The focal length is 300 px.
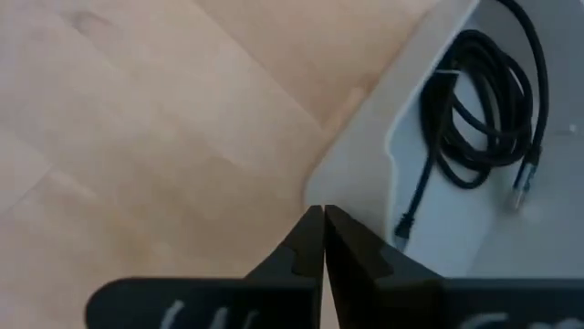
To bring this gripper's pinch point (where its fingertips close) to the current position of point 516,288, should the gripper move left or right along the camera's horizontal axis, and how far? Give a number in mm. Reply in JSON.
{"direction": "right", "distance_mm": 16}

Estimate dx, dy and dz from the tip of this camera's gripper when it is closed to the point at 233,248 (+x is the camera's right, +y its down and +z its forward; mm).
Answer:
(-40, 21, 32)

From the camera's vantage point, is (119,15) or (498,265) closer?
(119,15)

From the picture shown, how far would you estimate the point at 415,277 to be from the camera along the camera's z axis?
5.8 cm

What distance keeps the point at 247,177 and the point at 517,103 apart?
0.620ft

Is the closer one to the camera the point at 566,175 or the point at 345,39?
the point at 345,39

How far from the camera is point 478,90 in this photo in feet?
0.643

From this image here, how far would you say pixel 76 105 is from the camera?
0.123m

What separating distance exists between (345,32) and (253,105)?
0.226 feet

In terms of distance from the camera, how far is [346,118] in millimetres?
163

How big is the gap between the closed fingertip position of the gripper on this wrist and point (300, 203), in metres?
0.044

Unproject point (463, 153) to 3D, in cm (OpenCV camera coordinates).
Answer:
(10.5, -0.8, 18.3)

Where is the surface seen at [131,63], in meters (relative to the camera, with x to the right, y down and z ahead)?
(-0.072, -0.045, 0.130)

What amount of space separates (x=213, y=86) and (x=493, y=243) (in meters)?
0.200

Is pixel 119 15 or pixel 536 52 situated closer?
pixel 119 15

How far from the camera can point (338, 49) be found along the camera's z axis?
0.163 meters

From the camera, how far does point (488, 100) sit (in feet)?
0.649

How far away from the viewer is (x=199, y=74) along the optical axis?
0.139m

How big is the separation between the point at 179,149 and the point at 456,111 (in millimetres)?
163

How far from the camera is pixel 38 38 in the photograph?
0.120 m

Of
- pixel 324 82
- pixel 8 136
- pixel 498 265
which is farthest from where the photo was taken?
pixel 498 265

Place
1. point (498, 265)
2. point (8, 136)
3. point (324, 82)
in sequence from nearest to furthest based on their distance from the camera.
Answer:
point (8, 136)
point (324, 82)
point (498, 265)

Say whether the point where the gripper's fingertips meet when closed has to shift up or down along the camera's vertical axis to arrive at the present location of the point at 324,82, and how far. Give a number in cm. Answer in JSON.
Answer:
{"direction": "up", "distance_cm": 6.3}

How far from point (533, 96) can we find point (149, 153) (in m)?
0.247

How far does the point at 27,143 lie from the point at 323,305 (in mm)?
152

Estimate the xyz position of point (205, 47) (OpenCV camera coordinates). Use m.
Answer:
(-0.042, -0.056, 0.141)

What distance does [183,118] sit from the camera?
0.447 feet
